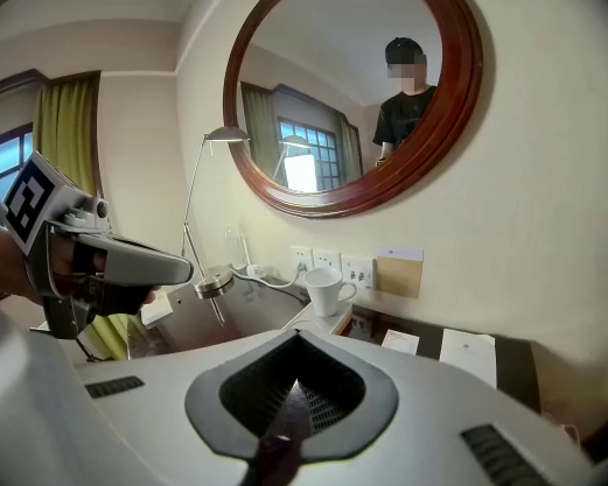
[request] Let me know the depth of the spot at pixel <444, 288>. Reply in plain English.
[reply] It's roughly 12.3 inches from the lens.
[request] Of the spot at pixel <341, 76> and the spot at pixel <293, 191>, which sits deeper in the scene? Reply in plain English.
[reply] The spot at pixel <293, 191> is more distant.
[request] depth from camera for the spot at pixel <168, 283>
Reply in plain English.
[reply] 5.2 inches from the camera.
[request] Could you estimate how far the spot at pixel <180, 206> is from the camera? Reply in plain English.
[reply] Depth: 43.3 inches.
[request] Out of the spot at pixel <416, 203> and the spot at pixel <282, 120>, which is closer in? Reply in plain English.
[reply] The spot at pixel <416, 203> sits closer.
